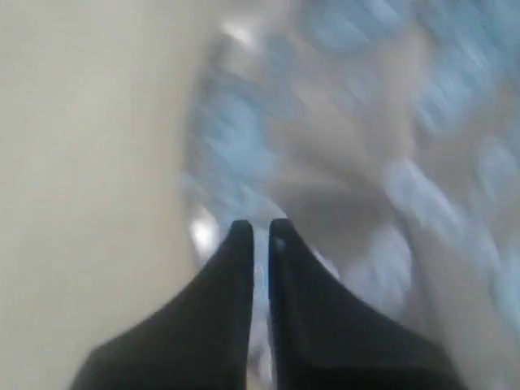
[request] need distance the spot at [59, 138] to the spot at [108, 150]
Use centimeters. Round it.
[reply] 3
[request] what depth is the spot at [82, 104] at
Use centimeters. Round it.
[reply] 22
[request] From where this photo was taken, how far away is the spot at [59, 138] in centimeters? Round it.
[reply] 22
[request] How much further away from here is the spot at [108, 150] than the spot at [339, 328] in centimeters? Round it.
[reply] 15
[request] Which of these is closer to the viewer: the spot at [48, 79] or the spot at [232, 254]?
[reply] spot at [232, 254]
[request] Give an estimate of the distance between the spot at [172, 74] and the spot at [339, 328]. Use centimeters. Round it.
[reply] 18
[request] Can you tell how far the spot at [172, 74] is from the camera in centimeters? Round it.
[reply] 21
